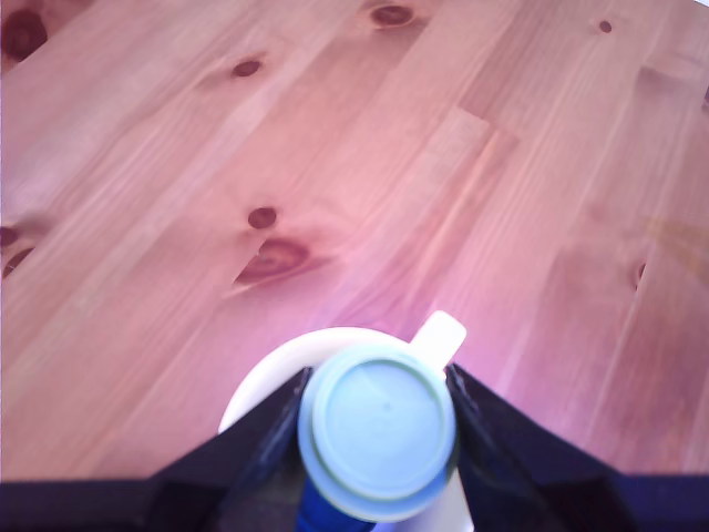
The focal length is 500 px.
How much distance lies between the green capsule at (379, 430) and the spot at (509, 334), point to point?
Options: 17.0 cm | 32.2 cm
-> 17.0 cm
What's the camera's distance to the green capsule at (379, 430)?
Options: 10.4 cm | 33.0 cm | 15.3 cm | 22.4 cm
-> 10.4 cm
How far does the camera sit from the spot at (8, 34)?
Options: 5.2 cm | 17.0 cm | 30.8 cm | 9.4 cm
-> 30.8 cm
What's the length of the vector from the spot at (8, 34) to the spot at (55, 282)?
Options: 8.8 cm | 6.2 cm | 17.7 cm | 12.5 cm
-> 17.7 cm
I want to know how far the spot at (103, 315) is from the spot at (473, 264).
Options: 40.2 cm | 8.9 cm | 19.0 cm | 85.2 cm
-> 19.0 cm
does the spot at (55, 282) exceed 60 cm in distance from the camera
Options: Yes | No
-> No
